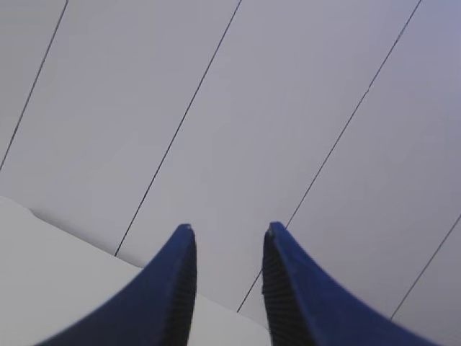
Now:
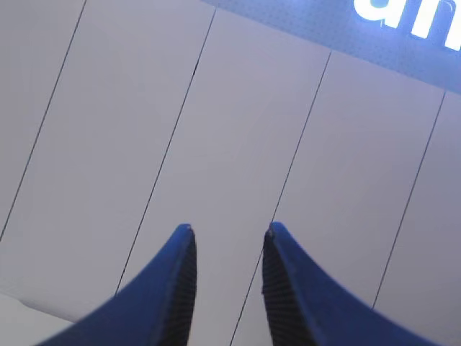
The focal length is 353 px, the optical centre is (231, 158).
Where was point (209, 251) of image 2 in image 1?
[241, 192]
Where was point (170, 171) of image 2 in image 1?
[209, 92]
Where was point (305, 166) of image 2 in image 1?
[376, 110]
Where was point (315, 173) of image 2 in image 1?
[385, 120]
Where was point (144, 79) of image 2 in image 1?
out of view
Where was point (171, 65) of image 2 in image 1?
out of view
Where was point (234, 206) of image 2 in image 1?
[278, 146]
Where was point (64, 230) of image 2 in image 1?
[81, 143]
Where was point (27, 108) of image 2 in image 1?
out of view
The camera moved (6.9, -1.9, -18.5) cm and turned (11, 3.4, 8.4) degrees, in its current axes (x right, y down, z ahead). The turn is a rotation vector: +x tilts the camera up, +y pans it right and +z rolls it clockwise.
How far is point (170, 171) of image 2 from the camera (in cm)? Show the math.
Same point in image 1: (209, 92)
Lens distortion: small
Without the rotation = (209, 92) rotated by (-11, -3.4, -8.4) degrees = (184, 166)
Parallax in x = 184 − 170 = 14 px
Pixels from centre = 184 − 231 = -47 px
Depth = (focal length × move right − pixels from centre × move ahead) / parallax = (353 × 6.9 − (-47) × (-18.5)) / 14 = (2435.7 − 869.5) / 14 = 1566.2 / 14 = 111.9 cm
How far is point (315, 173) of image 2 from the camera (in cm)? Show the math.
Same point in image 1: (385, 120)
Lens distortion: small
Without the rotation = (385, 120) rotated by (-11, -3.4, -8.4) degrees = (358, 168)
Parallax in x = 358 − 315 = 43 px
Pixels from centre = 358 − 231 = 127 px
Depth = (focal length × move right − pixels from centre × move ahead) / parallax = (353 × 6.9 − 127 × (-18.5)) / 43 = (2435.7 − (-2349.5)) / 43 = 4785.2 / 43 = 111.3 cm
